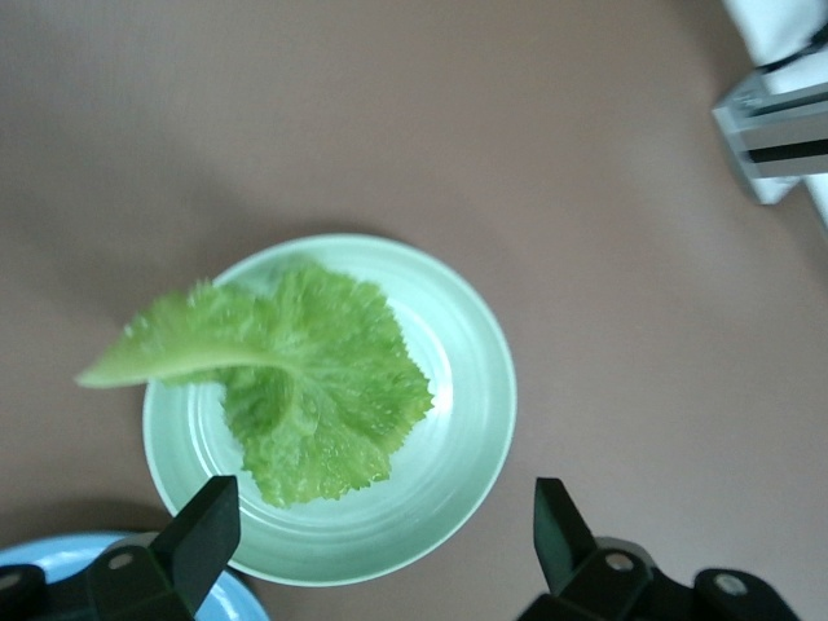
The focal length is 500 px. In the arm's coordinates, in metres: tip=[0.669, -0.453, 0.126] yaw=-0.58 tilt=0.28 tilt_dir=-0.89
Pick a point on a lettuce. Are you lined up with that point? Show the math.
Lettuce: at (326, 393)
Going straight down, the gripper lands at: (343, 397)
Offset right in the picture ≈ -0.008 m
Offset up in the picture ≈ 0.003 m
Picture right, in the arm's axes = (cos(yaw), sin(yaw)) = (cos(-0.58), sin(-0.58)) = (0.836, -0.548)
Picture up, in the arm's axes = (-sin(yaw), cos(yaw)) = (0.548, 0.836)
Move = offset right · picture right + offset up · picture up = -0.008 · (0.836, -0.548) + 0.003 · (0.548, 0.836) = (-0.005, 0.007) m
New position = tip + move = (0.669, -0.453) + (-0.005, 0.007) = (0.664, -0.446) m
Distance to move = √((-0.005)² + 0.007²) = 0.009 m
Lined up (within 0.02 m)? 0.009 < 0.02, so yes
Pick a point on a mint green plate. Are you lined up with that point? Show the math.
Mint green plate: at (364, 536)
Going straight down, the gripper lands at: (343, 397)
Offset right in the picture ≈ 0.009 m
Offset up in the picture ≈ -0.091 m
Picture right, in the arm's axes = (cos(yaw), sin(yaw)) = (cos(-0.58), sin(-0.58)) = (0.836, -0.548)
Picture up, in the arm's axes = (-sin(yaw), cos(yaw)) = (0.548, 0.836)
Move = offset right · picture right + offset up · picture up = 0.009 · (0.836, -0.548) + (-0.091) · (0.548, 0.836) = (-0.042, -0.081) m
New position = tip + move = (0.669, -0.453) + (-0.042, -0.081) = (0.627, -0.534) m
Distance to move = √((-0.042)² + (-0.081)²) = 0.091 m
Lined up (within 0.02 m)? 0.091 ≥ 0.02, so no
